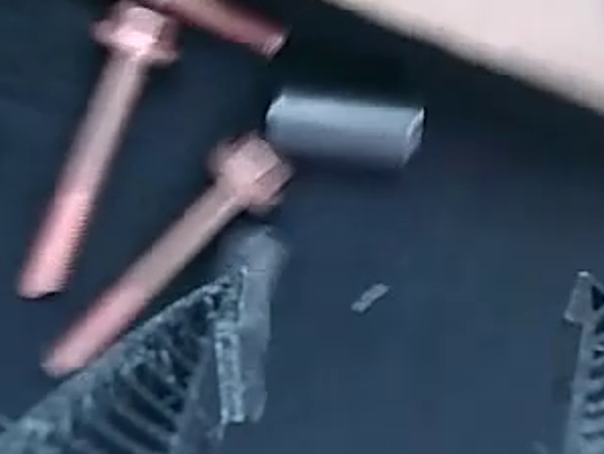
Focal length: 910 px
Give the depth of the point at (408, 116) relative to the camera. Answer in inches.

about 9 inches

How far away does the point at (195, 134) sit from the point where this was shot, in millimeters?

about 237 millimeters

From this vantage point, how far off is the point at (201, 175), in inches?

about 9 inches

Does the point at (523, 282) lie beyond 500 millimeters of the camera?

no

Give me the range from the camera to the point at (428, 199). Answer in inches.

about 9 inches

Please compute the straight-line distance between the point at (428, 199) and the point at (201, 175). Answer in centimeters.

about 6 centimeters

